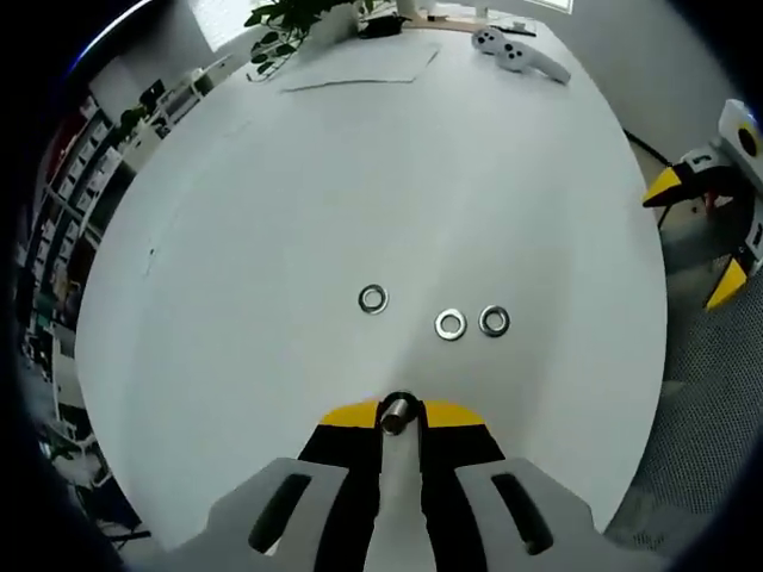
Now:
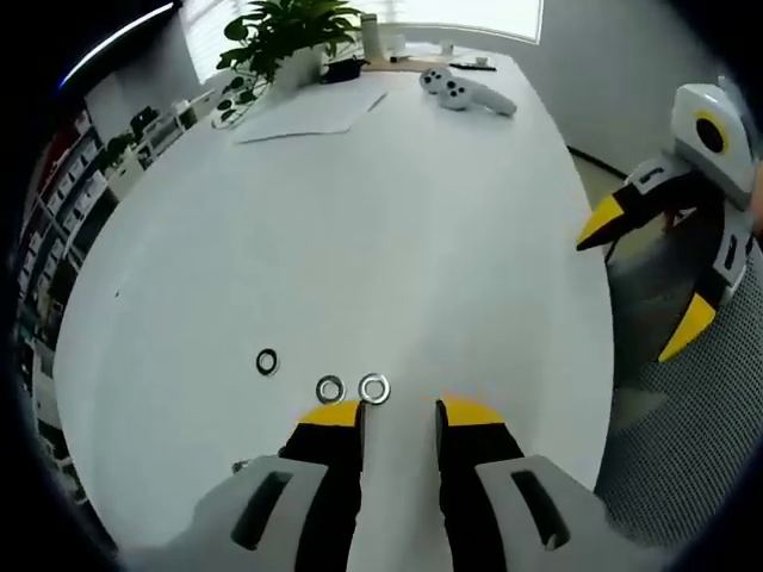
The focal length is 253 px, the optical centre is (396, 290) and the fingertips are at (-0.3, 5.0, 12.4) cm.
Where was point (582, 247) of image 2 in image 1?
[647, 204]
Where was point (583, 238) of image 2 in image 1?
[649, 197]
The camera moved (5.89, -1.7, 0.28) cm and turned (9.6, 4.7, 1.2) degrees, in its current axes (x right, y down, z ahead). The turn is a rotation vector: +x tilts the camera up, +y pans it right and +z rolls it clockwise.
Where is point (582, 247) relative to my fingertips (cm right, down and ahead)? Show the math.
In image 1: (647, 204)
Lens distortion: too large to triangulate
Depth ≈ 14.8 cm
Right of the camera ≈ 13.8 cm
Down from the camera ≈ -3.2 cm
Offset = (right, down, depth) − fingertips = (13.8, -3.2, 14.8) − (-0.3, 5.0, 12.4) = (14.1, -8.2, 2.4) cm
Between the fingers? no
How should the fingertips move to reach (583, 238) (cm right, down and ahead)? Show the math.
In image 1: (649, 197)
Lens distortion: too large to triangulate
Depth ≈ 14.5 cm
Right of the camera ≈ 13.8 cm
Down from the camera ≈ -3.8 cm
Offset = (right, down, depth) − fingertips = (13.8, -3.8, 14.5) − (-0.3, 5.0, 12.4) = (14.1, -8.8, 2.1) cm
Between the fingers? no
